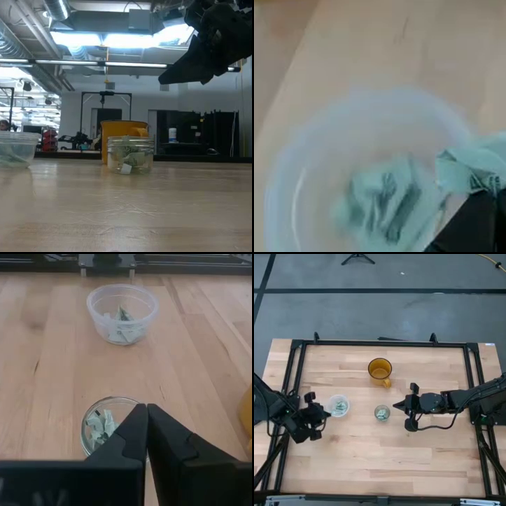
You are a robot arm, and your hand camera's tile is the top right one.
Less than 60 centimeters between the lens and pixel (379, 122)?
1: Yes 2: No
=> 1
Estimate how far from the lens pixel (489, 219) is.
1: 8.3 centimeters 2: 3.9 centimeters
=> 1
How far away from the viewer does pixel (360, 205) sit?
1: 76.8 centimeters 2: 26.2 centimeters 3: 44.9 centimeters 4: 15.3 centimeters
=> 2
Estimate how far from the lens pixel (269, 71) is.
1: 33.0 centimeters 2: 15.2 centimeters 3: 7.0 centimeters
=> 1
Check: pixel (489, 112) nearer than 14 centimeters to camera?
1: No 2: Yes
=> 1
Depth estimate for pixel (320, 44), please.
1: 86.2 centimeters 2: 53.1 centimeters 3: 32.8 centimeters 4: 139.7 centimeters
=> 3
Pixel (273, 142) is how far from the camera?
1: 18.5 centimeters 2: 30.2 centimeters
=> 2
